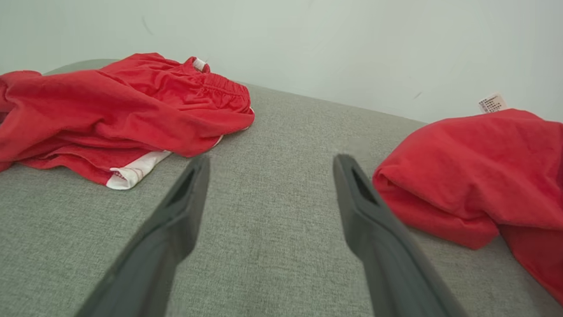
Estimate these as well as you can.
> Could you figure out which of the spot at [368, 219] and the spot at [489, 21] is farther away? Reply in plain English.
The farther one is the spot at [489, 21].
